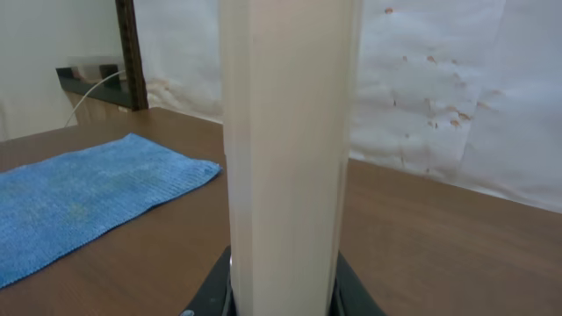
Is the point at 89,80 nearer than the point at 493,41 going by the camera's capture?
No

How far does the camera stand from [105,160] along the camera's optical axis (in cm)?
52.6

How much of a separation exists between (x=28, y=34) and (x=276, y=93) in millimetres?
1646

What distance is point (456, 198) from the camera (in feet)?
1.342

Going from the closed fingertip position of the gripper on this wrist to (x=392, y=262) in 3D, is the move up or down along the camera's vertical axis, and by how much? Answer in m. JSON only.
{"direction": "down", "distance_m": 0.077}

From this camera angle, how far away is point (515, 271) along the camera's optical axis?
0.941ft

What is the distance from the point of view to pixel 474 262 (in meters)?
0.299

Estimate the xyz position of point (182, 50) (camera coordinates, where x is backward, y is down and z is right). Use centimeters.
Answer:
(-73.6, -28.1, -25.0)

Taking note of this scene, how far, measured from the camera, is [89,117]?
1.256 metres

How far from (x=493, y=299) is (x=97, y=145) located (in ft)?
2.253

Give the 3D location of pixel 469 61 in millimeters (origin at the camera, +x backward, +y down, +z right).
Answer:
(-389, -135, 259)

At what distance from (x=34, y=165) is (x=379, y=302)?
1.941 ft

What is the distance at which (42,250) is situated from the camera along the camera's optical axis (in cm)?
31.4

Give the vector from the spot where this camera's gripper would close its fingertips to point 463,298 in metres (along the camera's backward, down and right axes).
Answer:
(-0.160, 0.095, 0.167)

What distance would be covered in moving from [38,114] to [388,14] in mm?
1520

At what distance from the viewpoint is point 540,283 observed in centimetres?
27.3

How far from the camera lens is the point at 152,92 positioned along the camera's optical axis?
877mm

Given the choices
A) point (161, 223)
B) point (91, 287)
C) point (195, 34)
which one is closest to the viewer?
point (91, 287)

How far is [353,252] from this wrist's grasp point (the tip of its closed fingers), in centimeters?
24.0

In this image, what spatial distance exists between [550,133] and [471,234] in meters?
0.169

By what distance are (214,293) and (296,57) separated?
0.055 meters

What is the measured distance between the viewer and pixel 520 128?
37.7 centimetres

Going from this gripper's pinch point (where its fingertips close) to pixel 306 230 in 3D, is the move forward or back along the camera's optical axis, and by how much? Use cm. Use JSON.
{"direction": "back", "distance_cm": 4.2}

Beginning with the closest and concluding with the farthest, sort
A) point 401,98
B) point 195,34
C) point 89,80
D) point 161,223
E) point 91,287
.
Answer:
point 91,287
point 161,223
point 401,98
point 195,34
point 89,80

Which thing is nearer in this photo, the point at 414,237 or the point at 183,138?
the point at 414,237

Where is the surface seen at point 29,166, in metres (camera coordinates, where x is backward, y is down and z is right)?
(-0.502, 0.012, -0.440)

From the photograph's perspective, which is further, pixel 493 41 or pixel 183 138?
pixel 183 138
